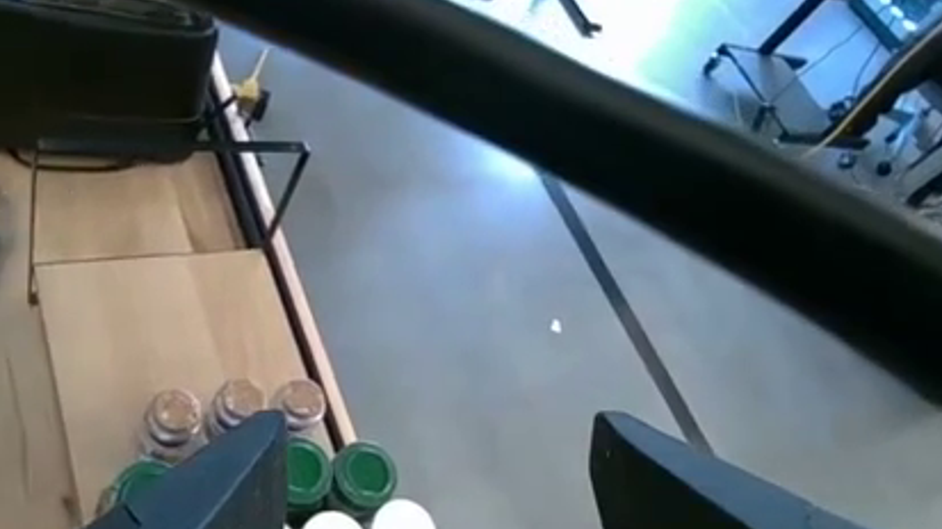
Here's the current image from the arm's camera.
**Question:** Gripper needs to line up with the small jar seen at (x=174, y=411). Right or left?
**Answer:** left

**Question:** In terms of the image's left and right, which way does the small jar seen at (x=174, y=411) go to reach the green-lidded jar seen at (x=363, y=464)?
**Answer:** right

